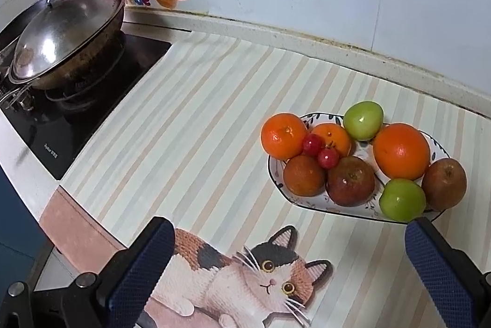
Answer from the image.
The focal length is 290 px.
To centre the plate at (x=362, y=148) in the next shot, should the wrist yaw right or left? right
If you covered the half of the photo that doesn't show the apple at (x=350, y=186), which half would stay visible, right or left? right
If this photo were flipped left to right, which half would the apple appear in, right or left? left
